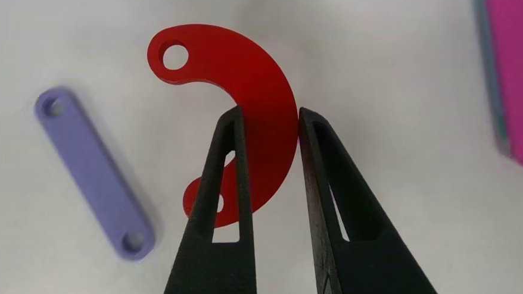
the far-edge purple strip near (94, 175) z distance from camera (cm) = 17.7
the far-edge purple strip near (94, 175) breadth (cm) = 2.1
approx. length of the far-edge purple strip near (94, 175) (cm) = 9.0
